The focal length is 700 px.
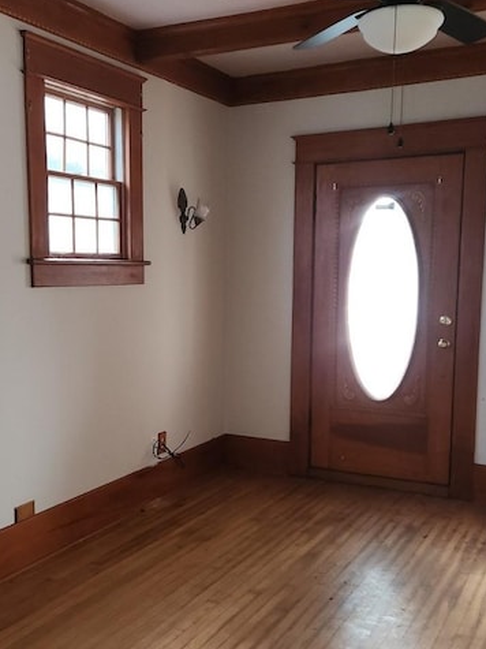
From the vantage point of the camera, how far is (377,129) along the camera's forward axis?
4755 millimetres

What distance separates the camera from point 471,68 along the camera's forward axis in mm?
4485

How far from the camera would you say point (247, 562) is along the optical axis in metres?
3.55

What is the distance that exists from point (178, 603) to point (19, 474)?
3.27 feet

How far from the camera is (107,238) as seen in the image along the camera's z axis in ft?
13.3

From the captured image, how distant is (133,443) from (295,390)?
135cm

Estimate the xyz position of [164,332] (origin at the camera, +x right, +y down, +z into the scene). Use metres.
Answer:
(-0.51, 0.06, 4.54)

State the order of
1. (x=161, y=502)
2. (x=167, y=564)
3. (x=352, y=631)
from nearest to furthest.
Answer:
(x=352, y=631)
(x=167, y=564)
(x=161, y=502)

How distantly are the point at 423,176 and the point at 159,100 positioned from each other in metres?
1.74

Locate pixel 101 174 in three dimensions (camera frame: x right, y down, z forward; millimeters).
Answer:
(-810, -852, 3999)

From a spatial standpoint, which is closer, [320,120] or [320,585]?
[320,585]

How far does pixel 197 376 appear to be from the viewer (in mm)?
4947

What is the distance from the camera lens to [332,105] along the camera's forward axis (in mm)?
4879

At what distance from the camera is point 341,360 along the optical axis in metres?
4.91

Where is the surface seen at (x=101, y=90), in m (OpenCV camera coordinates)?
(-0.77, -1.27, 3.84)

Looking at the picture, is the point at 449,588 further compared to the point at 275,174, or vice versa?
the point at 275,174

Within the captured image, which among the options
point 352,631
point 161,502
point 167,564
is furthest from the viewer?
point 161,502

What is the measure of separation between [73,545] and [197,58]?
3.03 m

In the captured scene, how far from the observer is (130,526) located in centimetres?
400

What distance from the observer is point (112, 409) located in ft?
13.3

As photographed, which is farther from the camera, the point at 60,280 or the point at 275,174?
the point at 275,174

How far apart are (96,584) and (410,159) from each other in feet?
10.5

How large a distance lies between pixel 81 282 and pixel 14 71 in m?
1.07
